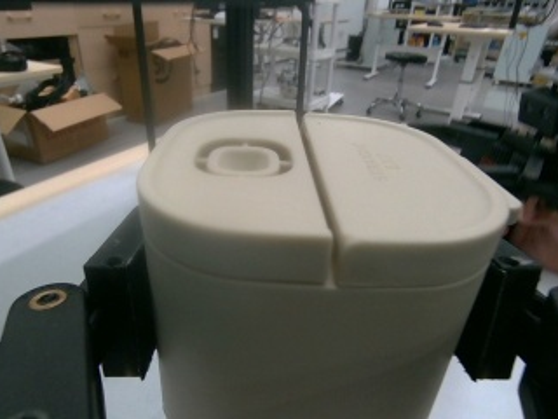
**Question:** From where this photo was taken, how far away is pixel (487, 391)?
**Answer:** About 244mm

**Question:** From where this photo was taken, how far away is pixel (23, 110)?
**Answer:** About 1835mm

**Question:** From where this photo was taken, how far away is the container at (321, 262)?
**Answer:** About 46mm

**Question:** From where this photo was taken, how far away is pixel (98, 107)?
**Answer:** About 2128mm

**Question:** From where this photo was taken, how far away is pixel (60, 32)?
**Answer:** About 2238mm

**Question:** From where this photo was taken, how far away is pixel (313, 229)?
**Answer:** About 45mm

